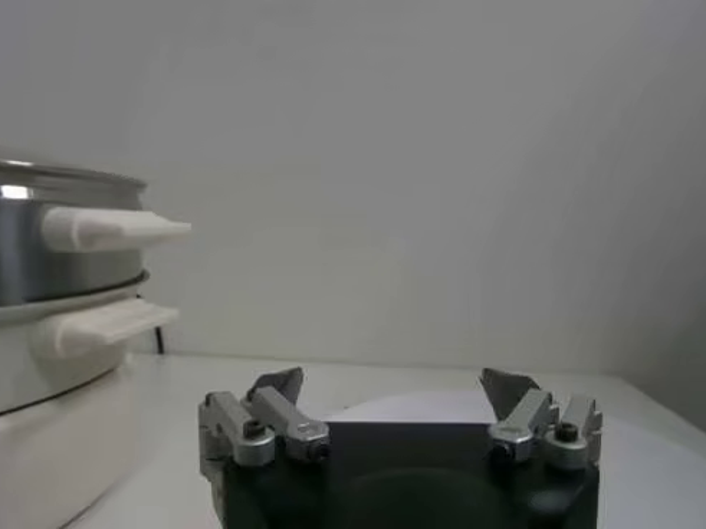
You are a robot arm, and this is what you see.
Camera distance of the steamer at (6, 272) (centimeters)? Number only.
24.8

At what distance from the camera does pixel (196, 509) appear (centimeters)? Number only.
32.5

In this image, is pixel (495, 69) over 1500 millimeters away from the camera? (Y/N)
N

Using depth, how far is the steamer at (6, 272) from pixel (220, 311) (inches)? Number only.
16.1

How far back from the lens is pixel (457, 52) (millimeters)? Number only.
598

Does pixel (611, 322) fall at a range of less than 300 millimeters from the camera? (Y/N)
N

